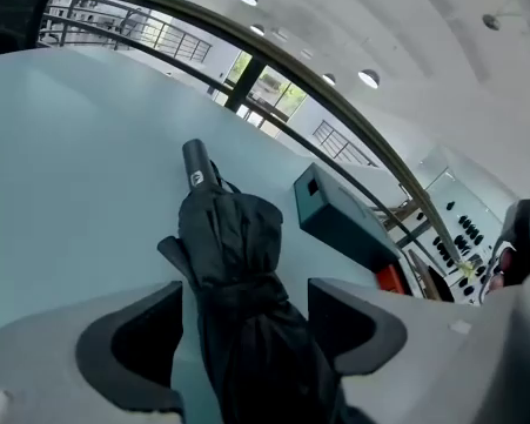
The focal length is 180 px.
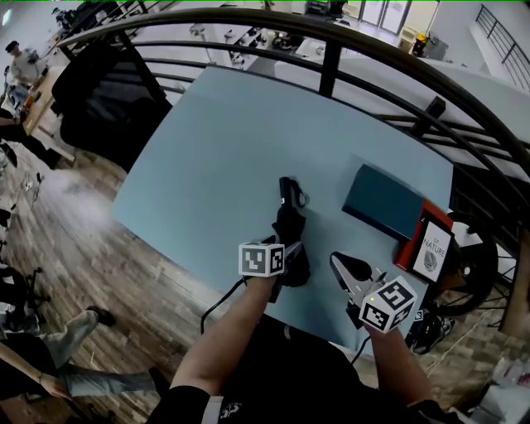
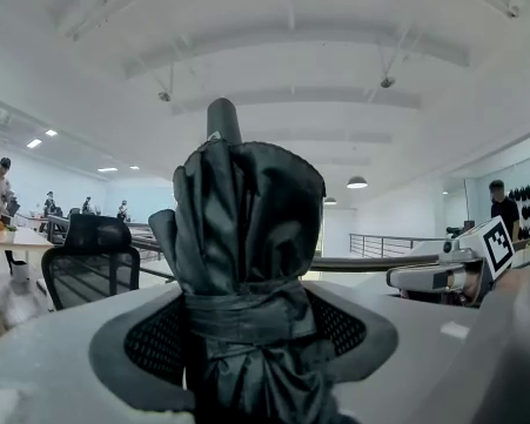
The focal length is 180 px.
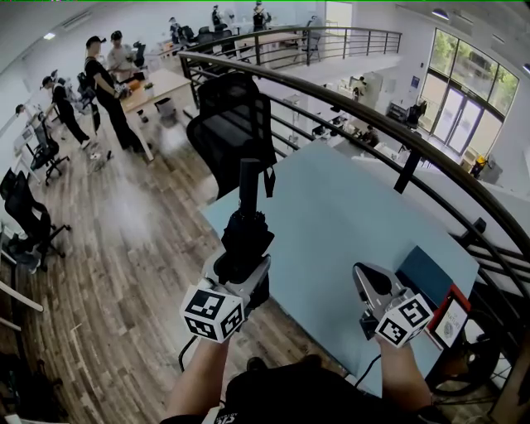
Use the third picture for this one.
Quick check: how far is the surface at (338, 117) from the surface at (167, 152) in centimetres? 397.4
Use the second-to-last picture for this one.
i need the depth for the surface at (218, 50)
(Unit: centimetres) 183.4
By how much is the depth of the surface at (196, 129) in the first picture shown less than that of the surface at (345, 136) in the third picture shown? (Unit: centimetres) 386.9
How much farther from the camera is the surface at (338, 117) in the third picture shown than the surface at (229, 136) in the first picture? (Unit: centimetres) 315.5
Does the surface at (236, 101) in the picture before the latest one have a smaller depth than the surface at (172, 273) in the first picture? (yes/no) no
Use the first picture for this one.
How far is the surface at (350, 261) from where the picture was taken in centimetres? 33.5
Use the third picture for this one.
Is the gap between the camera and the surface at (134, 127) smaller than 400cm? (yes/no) yes
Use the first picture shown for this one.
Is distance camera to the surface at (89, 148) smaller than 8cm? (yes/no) no
